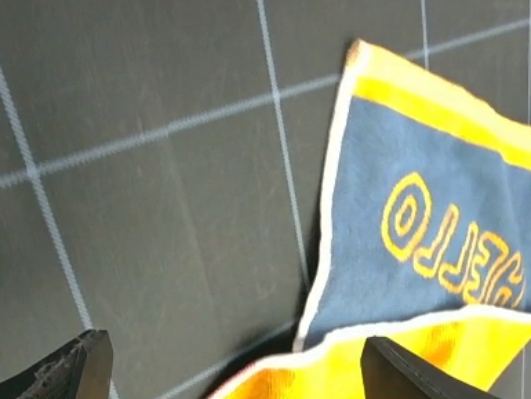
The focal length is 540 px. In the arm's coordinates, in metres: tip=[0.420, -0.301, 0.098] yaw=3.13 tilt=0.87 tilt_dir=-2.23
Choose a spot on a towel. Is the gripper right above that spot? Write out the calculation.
Towel: at (444, 192)
Going straight down, the gripper lands at: (118, 289)
Offset right in the image ~ 0.205 m
Offset up in the image ~ 0.029 m
Image right, in the arm's axes = (cos(yaw), sin(yaw)) = (cos(3.13), sin(3.13)) = (-1.000, 0.012)
Image up, in the arm's axes = (-sin(yaw), cos(yaw)) = (-0.012, -1.000)
Move = offset right * image right + offset up * image up = 0.205 * (-1.000, 0.012) + 0.029 * (-0.012, -1.000) = (-0.205, -0.027) m
New position = tip + move = (0.420, -0.301) + (-0.205, -0.027) = (0.215, -0.328) m
Distance to move = sqrt((-0.205)**2 + (-0.027)**2) = 0.207 m
Lined up (within 0.02 m)? 0.207 >= 0.02, so no
